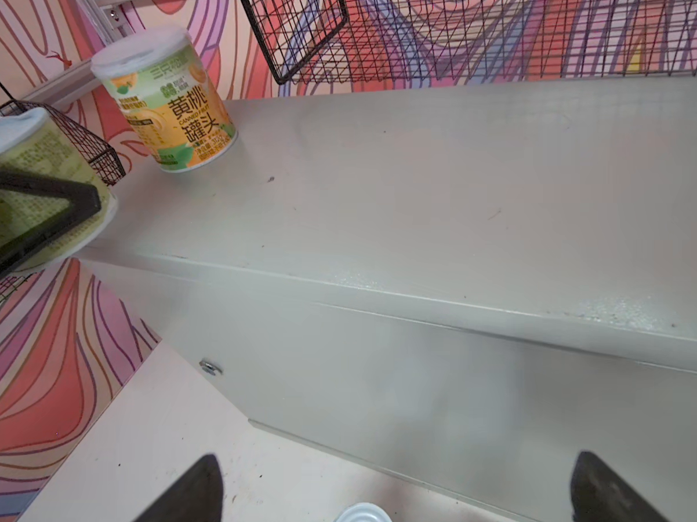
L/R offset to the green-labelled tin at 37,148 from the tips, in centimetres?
left: 20.7

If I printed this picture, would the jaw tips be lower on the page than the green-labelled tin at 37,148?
yes

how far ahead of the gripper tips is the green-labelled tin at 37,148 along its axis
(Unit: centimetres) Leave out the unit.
17.5

